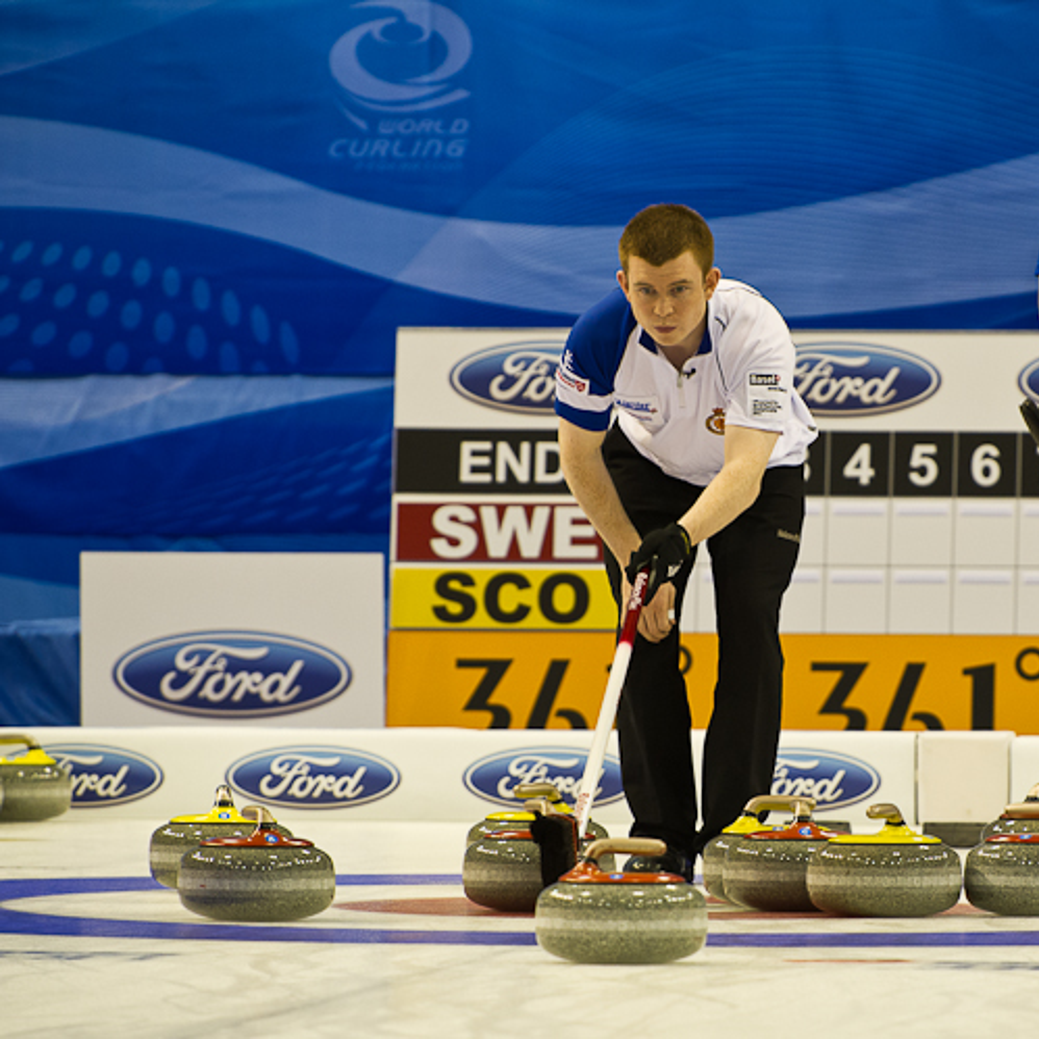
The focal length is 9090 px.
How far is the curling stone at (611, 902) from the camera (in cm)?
1563.0
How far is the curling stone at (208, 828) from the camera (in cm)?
1663.7
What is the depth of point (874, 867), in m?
16.285
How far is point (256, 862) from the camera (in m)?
16.166
